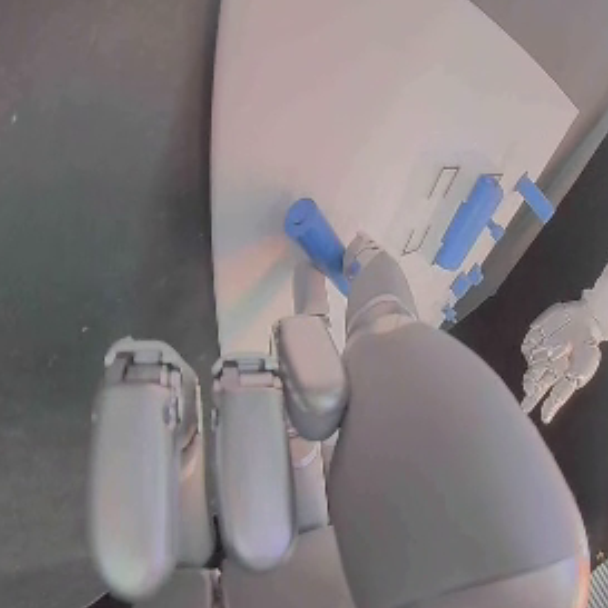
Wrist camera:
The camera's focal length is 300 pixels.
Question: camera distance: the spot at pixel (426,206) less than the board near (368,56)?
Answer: No.

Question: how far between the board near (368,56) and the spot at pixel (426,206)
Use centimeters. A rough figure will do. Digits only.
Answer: 9

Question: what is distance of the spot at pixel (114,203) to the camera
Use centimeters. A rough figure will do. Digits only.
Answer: 8

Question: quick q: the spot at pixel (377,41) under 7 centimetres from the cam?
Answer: No.

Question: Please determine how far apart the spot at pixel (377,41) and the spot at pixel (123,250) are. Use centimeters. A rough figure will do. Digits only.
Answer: 10

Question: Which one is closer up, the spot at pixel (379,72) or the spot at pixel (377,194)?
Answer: spot at pixel (379,72)

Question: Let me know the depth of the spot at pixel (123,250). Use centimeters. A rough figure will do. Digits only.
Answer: 9

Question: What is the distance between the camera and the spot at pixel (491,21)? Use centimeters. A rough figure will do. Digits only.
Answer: 10

